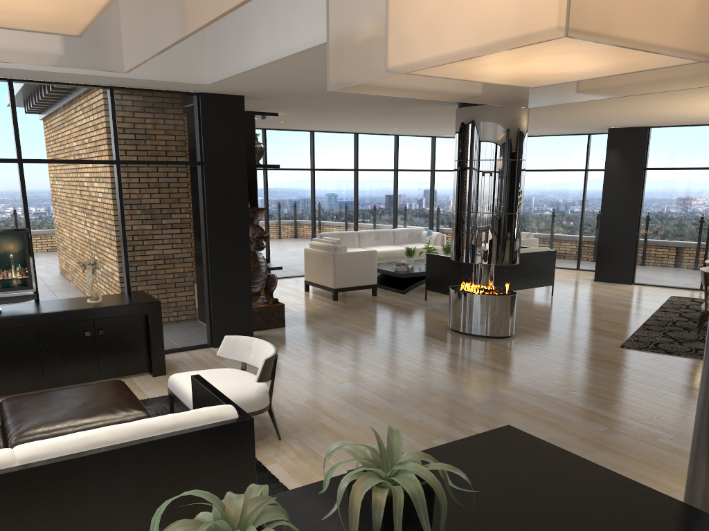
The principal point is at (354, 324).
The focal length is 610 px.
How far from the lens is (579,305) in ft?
30.4

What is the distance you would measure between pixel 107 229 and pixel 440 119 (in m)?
5.37

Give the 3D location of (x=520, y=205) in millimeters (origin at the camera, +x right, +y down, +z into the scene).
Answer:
(1900, -1365, 7003)

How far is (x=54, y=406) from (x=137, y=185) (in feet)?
10.2

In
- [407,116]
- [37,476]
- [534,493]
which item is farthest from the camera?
[407,116]

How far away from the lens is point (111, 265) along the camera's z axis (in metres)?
6.25

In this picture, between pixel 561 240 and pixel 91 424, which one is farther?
pixel 561 240

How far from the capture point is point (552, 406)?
5.16 meters

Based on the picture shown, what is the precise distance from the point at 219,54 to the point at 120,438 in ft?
13.1

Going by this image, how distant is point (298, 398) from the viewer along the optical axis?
5.35m

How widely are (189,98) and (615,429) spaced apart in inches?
203

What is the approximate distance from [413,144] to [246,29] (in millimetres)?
8263

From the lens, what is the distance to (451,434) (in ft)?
15.1

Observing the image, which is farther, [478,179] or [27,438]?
[478,179]

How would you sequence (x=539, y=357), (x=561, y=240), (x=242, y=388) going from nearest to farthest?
(x=242, y=388), (x=539, y=357), (x=561, y=240)

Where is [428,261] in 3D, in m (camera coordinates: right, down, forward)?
(1.14, -0.97, 9.40)

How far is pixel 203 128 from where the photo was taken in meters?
6.38

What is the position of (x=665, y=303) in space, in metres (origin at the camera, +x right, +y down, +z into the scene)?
(4.74, -0.32, 9.33)

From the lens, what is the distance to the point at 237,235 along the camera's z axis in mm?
6811

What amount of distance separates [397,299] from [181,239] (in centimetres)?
408

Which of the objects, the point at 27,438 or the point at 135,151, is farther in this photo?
the point at 135,151

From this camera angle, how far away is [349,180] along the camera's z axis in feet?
39.9

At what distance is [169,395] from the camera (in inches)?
184
